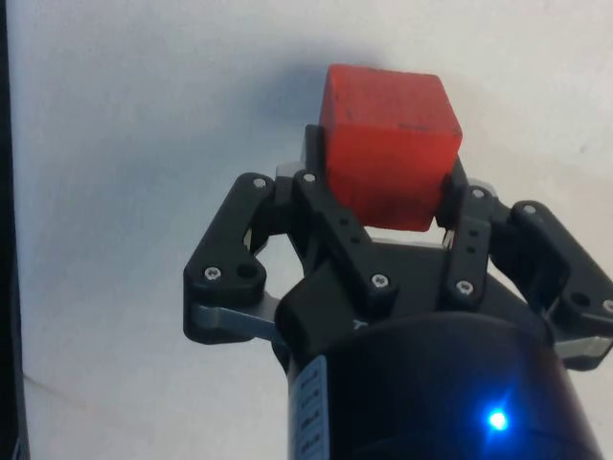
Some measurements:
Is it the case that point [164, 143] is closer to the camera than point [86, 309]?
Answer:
yes
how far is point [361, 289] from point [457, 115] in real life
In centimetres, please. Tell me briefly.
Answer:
Point [457, 115] and point [361, 289] are 19.9 cm apart.
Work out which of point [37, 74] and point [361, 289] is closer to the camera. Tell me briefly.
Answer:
Of point [37, 74] and point [361, 289], the camera is closer to point [361, 289].
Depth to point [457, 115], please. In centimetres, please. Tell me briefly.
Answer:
Measured from the camera, point [457, 115] is 30.9 cm away.
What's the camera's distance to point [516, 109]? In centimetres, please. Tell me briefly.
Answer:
The estimated depth of point [516, 109] from the camera is 30.7 cm.
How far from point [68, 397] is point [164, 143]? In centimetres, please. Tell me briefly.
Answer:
Point [68, 397] lies at a distance from point [164, 143] of about 25.7 cm.
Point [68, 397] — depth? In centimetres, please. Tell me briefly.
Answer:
Point [68, 397] has a depth from the camera of 46.7 cm.
